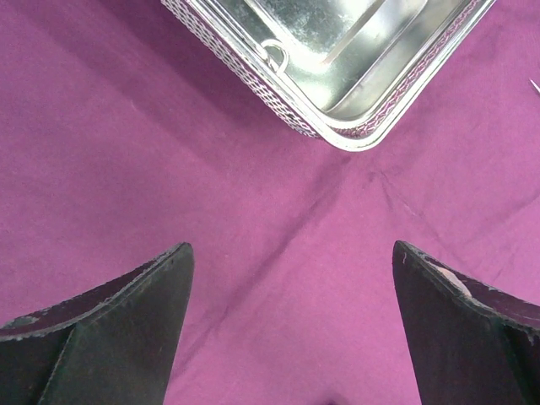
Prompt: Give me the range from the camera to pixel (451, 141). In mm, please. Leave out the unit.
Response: 292

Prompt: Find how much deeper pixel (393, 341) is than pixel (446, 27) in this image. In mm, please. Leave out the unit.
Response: 112

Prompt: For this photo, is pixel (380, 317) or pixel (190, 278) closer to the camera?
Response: pixel (190, 278)

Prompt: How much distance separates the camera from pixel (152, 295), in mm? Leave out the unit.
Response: 107

